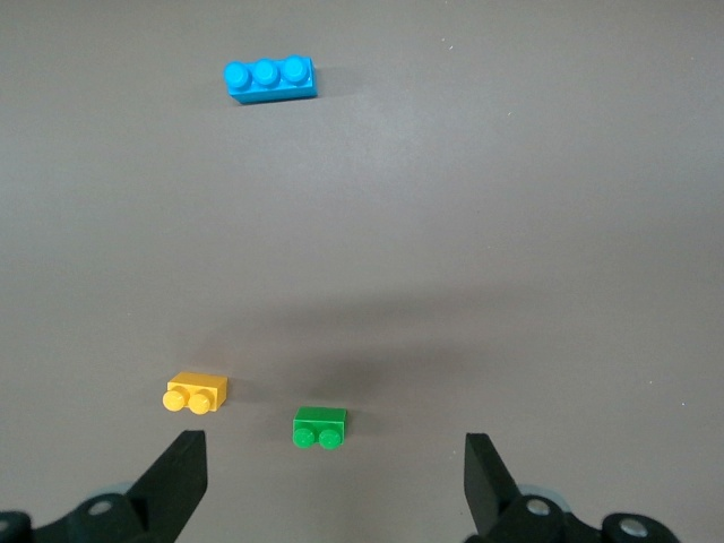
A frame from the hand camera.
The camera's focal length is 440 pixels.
How far off is the blue three-stud brick at pixel (270, 80) from whoever took this picture? Round it. Answer: 18 inches
I want to know how far the green two-stud brick at pixel (321, 427) is from the camera. Round it. Answer: 21 inches
How far off is the yellow block at pixel (199, 393) from whoever took this picture? Round it. Answer: 21 inches
Which is nearest the camera out of the spot at pixel (182, 517) and the spot at pixel (417, 450)? Answer: the spot at pixel (182, 517)
Depth of the spot at pixel (620, 474) from the viewer? Round it. Answer: 23 inches
What distance separates the spot at pixel (417, 450) from the blue three-stud brick at pixel (270, 80)? Round it. Answer: 19 inches
What is the distance between the camera and the spot at pixel (50, 177)? Round it. Answer: 21 inches
